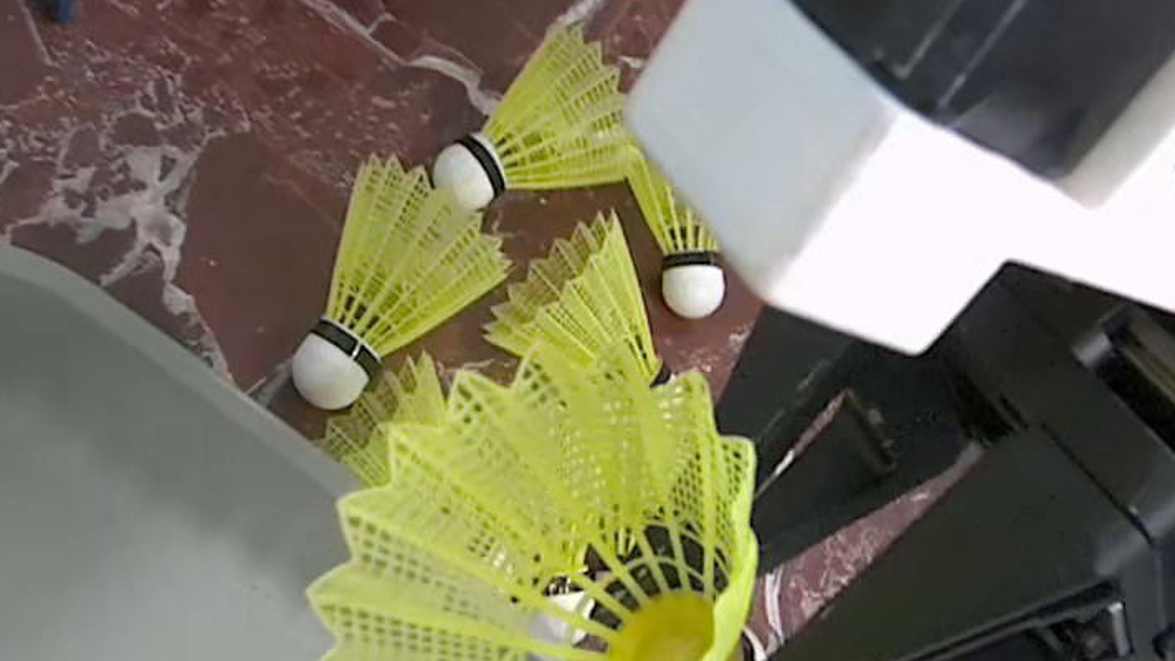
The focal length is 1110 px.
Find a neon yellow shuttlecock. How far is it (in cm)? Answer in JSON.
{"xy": [537, 595], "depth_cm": 16.4}
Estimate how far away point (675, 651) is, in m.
0.163
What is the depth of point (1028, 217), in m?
0.106
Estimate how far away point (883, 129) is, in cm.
9.4
